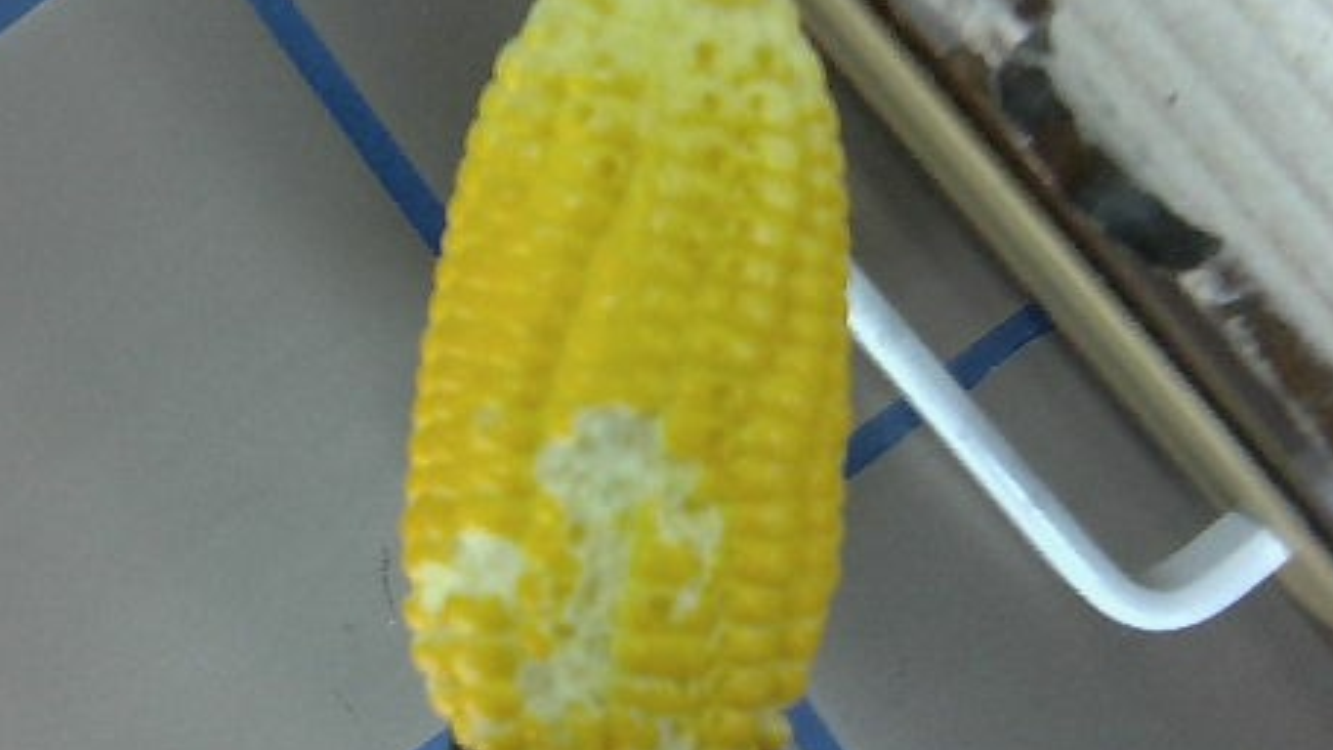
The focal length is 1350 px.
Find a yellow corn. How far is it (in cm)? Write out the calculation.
Pixel: (628, 429)
Edge pixels: (423, 359), (847, 392)
Apparent size = sqrt((847 - 423)^2 + (392 - 359)^2) = 425 px
Physical size ≈ 4.5 cm
Distance = focal length * physical size / apparent size = 1350 * 4.5 / 425 = 14.3 cm
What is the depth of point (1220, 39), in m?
0.235
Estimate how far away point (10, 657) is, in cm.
39.1
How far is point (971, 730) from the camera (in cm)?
39.5
